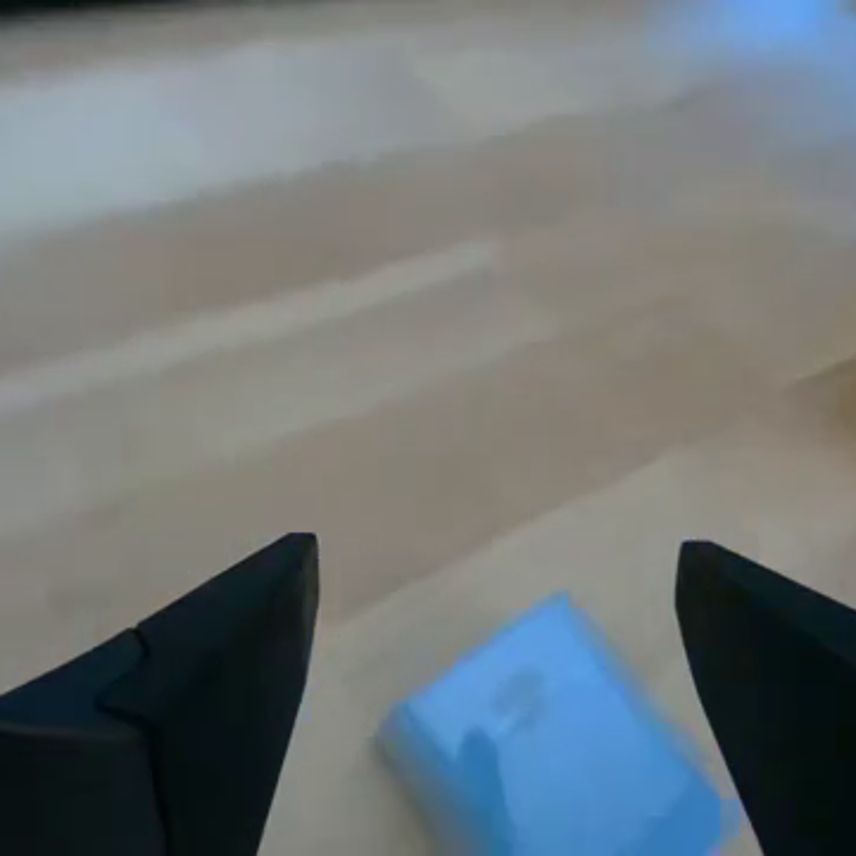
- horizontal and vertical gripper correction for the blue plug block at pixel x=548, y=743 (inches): right 1; down 2
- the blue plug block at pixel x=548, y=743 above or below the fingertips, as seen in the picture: below
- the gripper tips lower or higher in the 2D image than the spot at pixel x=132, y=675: higher
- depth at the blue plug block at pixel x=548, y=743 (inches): 6
